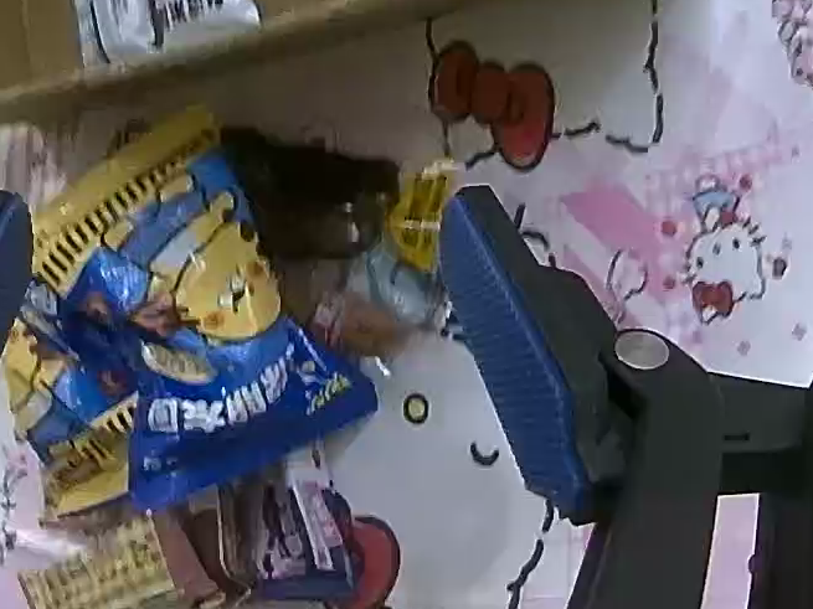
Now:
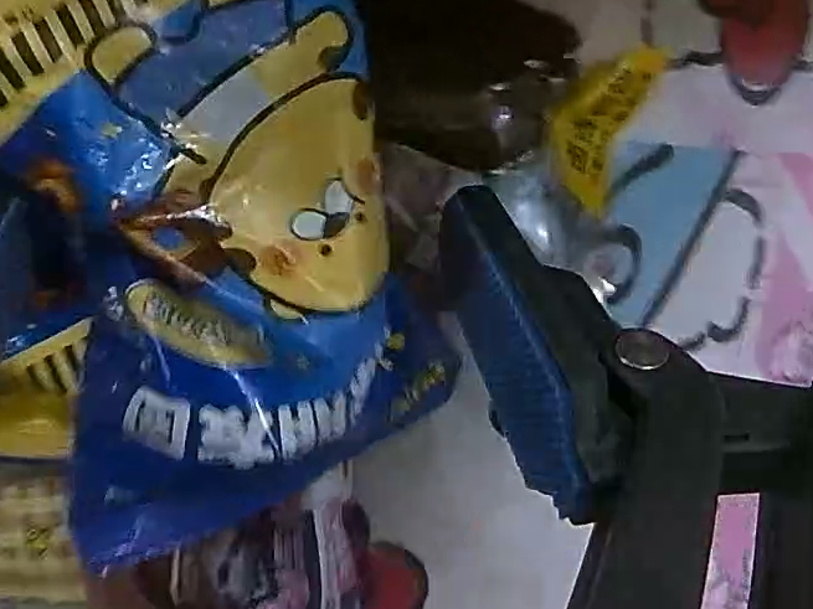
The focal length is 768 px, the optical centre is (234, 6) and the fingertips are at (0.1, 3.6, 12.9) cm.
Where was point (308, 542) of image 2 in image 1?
[295, 509]
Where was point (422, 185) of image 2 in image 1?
[316, 277]
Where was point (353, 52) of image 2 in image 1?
[239, 209]
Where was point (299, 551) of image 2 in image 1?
[292, 518]
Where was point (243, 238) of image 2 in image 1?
[193, 312]
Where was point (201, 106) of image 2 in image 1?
[163, 252]
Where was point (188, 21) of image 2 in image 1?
[151, 212]
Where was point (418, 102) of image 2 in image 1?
[304, 228]
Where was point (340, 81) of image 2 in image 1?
[233, 224]
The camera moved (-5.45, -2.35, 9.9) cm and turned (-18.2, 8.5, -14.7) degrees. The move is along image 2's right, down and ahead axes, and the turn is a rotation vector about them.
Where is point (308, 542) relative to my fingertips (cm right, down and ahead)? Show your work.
Same point in image 1: (295, 509)
Lens distortion: significant, but it mostly cancels in the depth
Without the rotation = (295, 509) rotated by (18.2, -8.5, 14.7) degrees = (96, 203)
Parallax in y = 203 - 542 = -339 px
Pixels from centre = 203 - 6 = 197 px
Depth = (focal length * move down - pixels from centre * move ahead) / parallax = (768 * (-2.35) - 197 * 9.9) / (-339) = (-1804.8 - 1950.3) / (-339) = -3755.1 / (-339) = 11.1 cm
Right of the camera ~ 1.3 cm
Down from the camera ~ 9.5 cm
From the fingertips = (right, down, depth) - fingertips = (1.3, 9.5, 11.1) - (0.1, 3.6, 12.9) = (1.2, 5.9, -1.8) cm
Between the fingers? no
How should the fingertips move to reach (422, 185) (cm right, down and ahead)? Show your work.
Same point in image 1: (316, 277)
Lens distortion: small
Without the rotation = (316, 277) rotated by (18.2, -8.5, 14.7) degrees = (164, 22)
Parallax in x = 164 - 422 = -258 px
Pixels from centre = 164 - 234 = -70 px
Depth = (focal length * move right - pixels from centre * move ahead) / parallax = (768 * (-5.45) - (-70) * 9.9) / (-258) = (-4185.6 - (-693)) / (-258) = -3492.6 / (-258) = 13.5 cm
Right of the camera ~ 3.5 cm
Down from the camera ~ 3.3 cm
From the fingertips = (right, down, depth) - fingertips = (3.5, 3.3, 13.5) - (0.1, 3.6, 12.9) = (3.4, -0.3, 0.6) cm
Between the fingers? maybe
